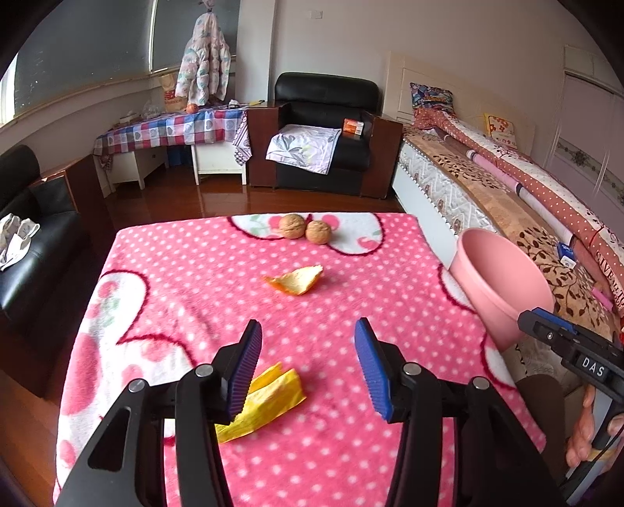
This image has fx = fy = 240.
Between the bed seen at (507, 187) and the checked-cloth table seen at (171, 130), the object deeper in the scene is the checked-cloth table.
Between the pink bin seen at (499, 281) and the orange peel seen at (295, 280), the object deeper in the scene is the pink bin.
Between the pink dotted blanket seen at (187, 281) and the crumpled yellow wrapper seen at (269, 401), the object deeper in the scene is the pink dotted blanket.
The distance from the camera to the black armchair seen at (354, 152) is 129.5 centimetres.
